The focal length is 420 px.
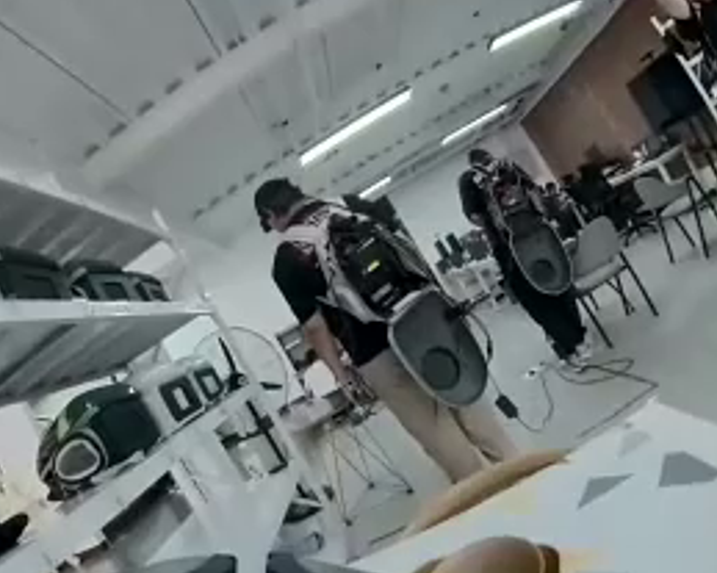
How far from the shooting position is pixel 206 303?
6.029 feet

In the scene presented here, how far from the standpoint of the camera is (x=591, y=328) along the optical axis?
10.243 ft

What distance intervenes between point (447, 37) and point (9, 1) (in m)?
3.794

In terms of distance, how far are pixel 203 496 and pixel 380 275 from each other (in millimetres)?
1397

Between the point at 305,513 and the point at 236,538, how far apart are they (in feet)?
3.215

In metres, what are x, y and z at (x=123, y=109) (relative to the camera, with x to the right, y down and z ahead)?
(-1.430, -1.178, 2.309)

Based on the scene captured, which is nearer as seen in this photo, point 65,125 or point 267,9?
point 65,125

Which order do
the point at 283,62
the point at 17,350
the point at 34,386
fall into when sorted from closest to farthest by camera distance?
the point at 17,350, the point at 34,386, the point at 283,62

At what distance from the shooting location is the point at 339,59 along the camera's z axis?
11.025ft

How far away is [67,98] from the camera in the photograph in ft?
6.241

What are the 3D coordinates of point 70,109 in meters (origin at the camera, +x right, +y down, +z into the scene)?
(-1.594, -1.091, 1.985)

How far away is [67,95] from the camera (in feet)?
6.197

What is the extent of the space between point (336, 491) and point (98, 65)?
2995 mm

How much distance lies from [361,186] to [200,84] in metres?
3.166

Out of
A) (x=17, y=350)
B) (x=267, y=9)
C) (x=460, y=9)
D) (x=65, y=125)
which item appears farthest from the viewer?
(x=460, y=9)

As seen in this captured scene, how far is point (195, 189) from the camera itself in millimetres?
3846

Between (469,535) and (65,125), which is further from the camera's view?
(65,125)

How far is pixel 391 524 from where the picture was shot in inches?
78.54

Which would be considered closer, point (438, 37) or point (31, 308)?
point (31, 308)

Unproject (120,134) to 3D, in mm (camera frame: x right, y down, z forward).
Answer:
(-1522, -1063, 2430)

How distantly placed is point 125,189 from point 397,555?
342.1 cm

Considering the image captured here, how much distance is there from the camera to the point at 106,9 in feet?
5.300

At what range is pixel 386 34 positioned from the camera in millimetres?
3374
